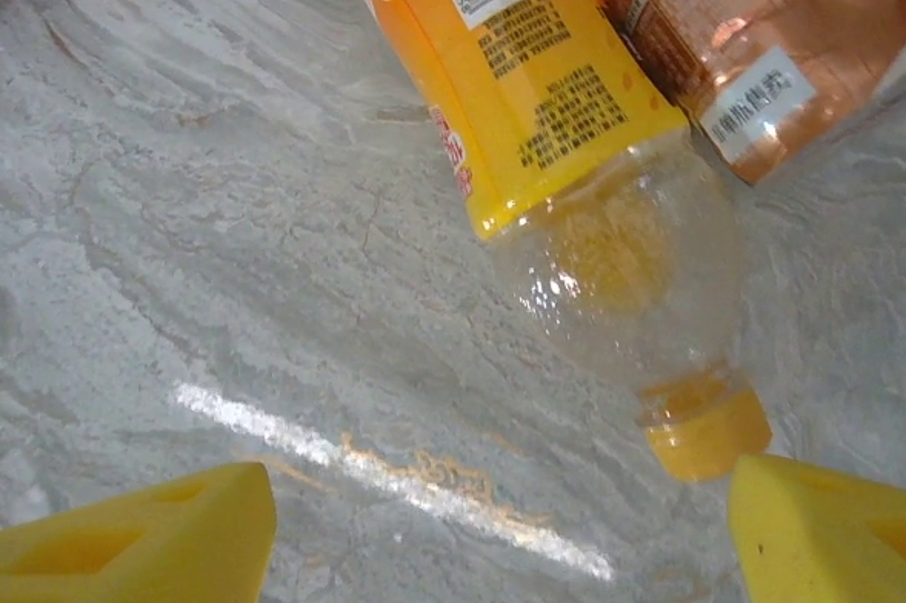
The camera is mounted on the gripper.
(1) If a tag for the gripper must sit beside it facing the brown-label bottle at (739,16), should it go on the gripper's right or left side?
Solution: right
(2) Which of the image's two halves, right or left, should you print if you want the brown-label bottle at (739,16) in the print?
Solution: right
